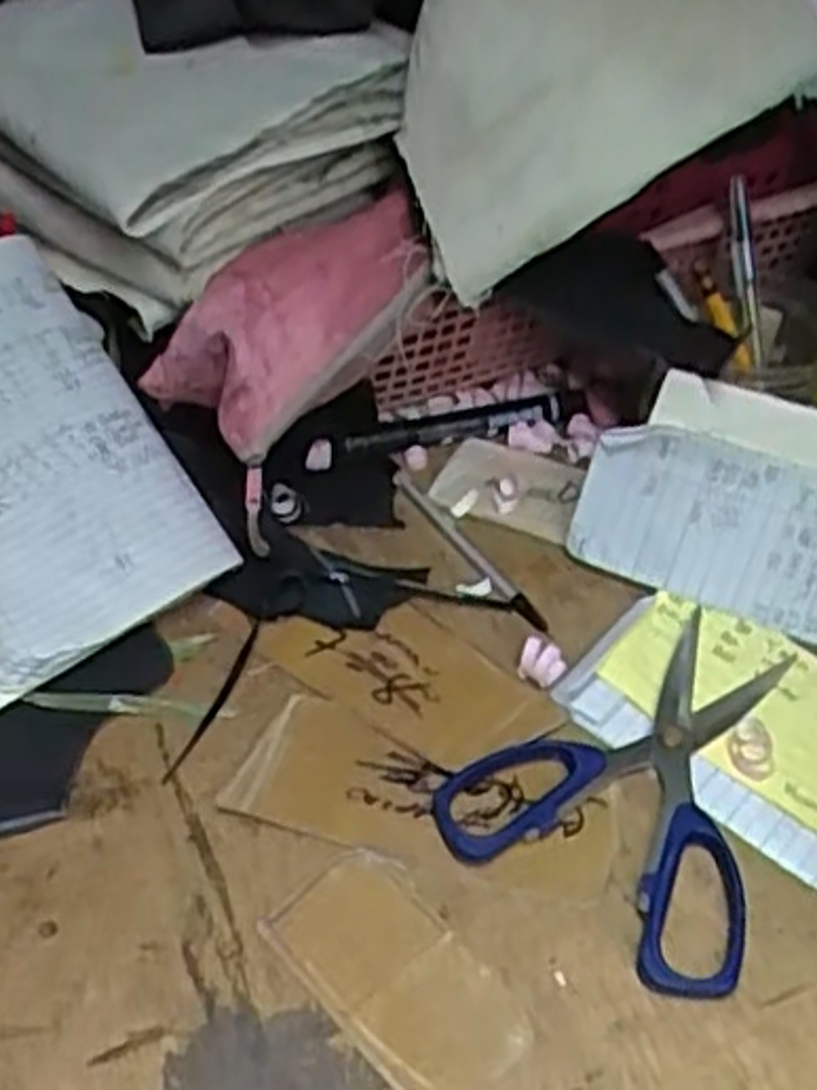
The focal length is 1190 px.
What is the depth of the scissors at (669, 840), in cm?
50.3
